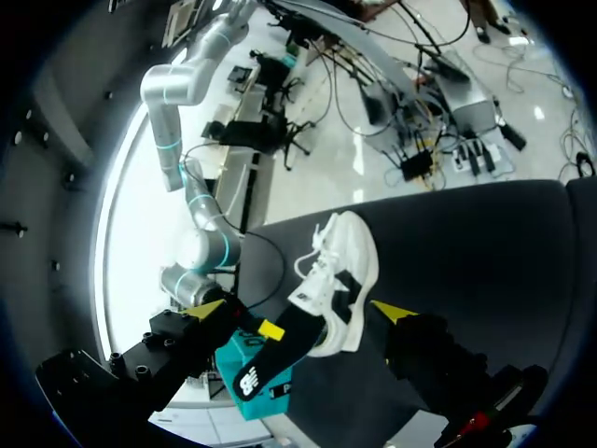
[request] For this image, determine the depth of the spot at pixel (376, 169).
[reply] around 1.27 metres
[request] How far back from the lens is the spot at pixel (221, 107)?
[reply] around 3.07 metres
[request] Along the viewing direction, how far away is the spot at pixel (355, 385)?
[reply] around 0.31 metres
